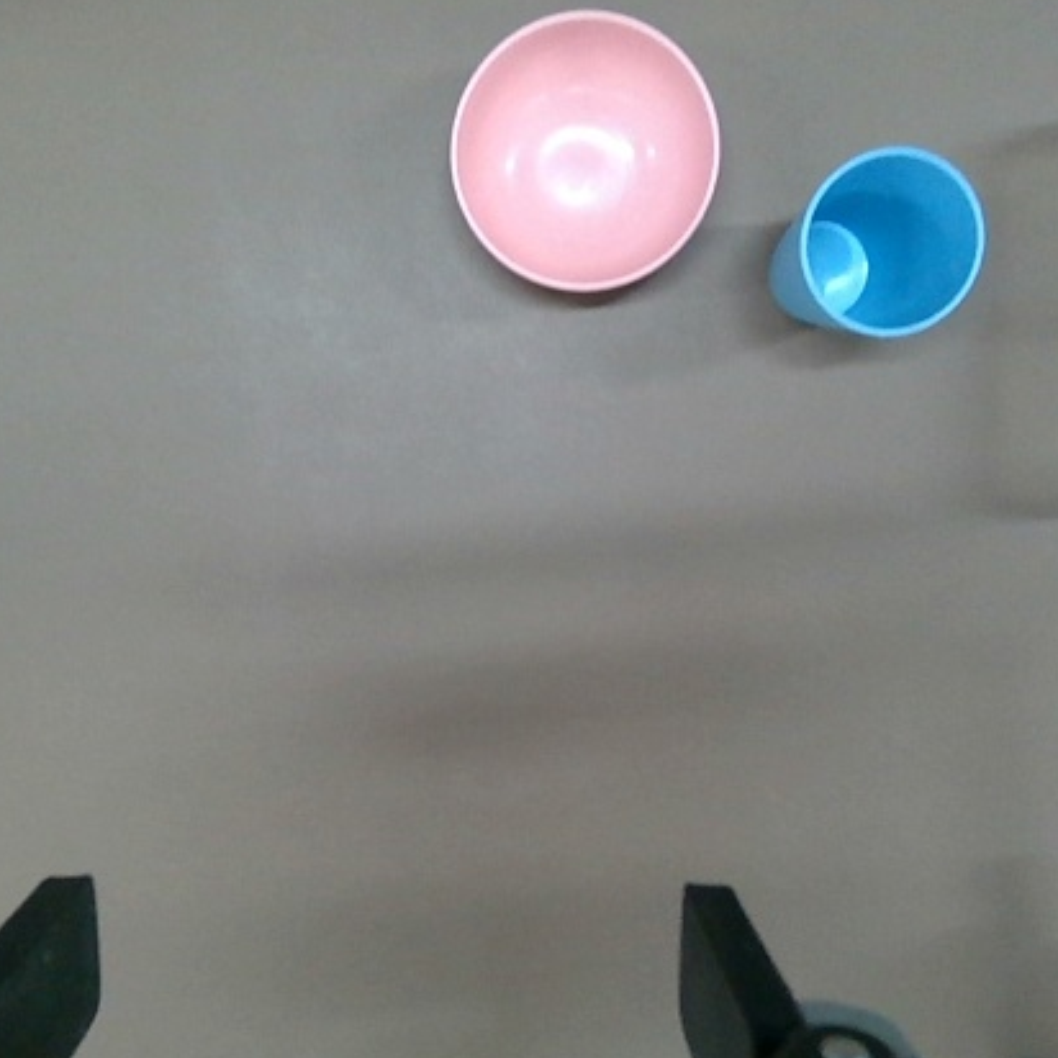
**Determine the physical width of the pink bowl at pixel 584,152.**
The pink bowl at pixel 584,152: about 13.7 centimetres.

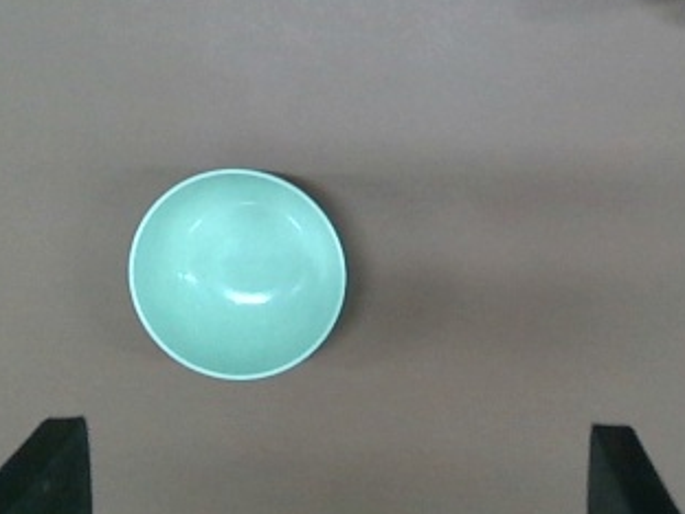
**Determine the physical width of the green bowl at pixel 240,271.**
The green bowl at pixel 240,271: about 13.6 centimetres.

